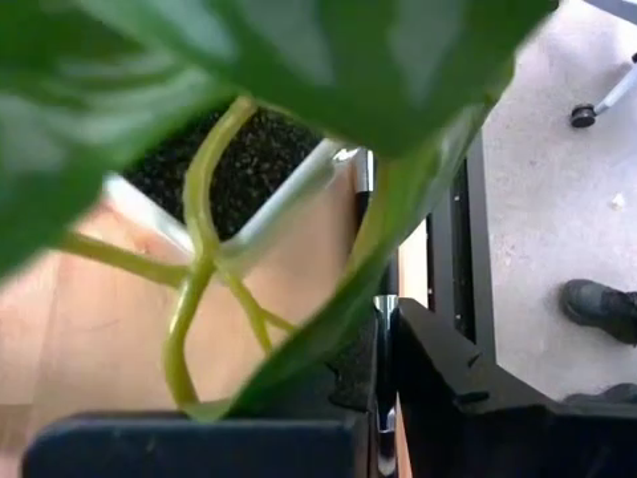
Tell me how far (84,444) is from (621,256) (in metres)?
1.527

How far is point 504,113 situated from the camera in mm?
1301

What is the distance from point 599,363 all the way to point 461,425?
1.343 meters

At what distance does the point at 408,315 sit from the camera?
3.68 inches

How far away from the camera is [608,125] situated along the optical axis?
1362 millimetres

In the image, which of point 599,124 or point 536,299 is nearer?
point 536,299

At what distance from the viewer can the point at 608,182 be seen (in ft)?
4.285

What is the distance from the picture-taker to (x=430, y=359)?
2.83 inches

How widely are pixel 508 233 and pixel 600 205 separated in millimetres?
352

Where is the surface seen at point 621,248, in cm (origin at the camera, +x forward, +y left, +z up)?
(125.1, -92.0, -3.0)

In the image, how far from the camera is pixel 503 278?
3.789ft

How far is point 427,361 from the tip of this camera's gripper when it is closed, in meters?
0.037

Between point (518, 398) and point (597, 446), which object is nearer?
point (597, 446)

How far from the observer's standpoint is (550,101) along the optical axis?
52.89 inches

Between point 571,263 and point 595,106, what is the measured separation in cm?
52.4

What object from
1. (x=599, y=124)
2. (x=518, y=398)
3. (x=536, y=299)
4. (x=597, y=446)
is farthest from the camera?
(x=599, y=124)

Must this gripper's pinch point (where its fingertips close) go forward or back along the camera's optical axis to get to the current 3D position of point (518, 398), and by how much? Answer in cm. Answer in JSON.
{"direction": "back", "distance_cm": 5.0}

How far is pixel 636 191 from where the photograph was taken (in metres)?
1.317

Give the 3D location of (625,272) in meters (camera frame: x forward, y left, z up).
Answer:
(1.230, -0.918, -0.101)

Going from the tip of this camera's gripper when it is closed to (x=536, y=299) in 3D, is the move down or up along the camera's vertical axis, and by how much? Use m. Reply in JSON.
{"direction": "down", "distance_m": 0.147}

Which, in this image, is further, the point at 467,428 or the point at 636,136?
the point at 636,136

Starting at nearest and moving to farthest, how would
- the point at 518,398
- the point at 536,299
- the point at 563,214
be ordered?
the point at 518,398
the point at 536,299
the point at 563,214

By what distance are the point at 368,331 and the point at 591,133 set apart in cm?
157.0

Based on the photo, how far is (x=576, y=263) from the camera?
3.961 ft

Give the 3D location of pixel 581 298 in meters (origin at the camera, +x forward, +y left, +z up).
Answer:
(1.102, -0.700, -0.157)

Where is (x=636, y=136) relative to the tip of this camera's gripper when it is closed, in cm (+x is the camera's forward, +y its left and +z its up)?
(126.5, -104.4, 36.4)
